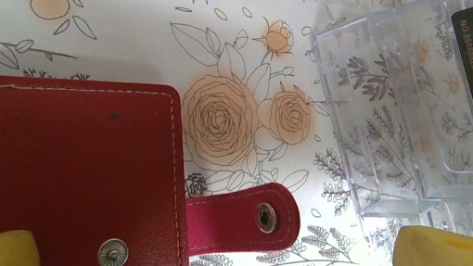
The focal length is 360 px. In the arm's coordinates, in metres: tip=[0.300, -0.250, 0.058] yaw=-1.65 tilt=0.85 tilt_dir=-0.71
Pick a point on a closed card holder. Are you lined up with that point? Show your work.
Closed card holder: pixel (48, 186)
Going straight down, the gripper lands at: (170, 234)
Gap right in the image ~ -0.037 m
Gap up in the image ~ 0.015 m
Image right, in the arm's axes = (cos(yaw), sin(yaw)) = (cos(-1.65), sin(-1.65)) = (-0.079, -0.997)
Image up, in the arm's axes = (-sin(yaw), cos(yaw)) = (0.997, -0.079)
Move = gap right * image right + gap up * image up = -0.037 * (-0.079, -0.997) + 0.015 * (0.997, -0.079) = (0.018, 0.036) m
Goal = tip + move = (0.300, -0.250) + (0.018, 0.036) = (0.318, -0.214) m
Length of the move = sqrt(0.018**2 + 0.036**2) = 0.040 m
Lined up (within 0.02 m)? 0.040 >= 0.02, so no
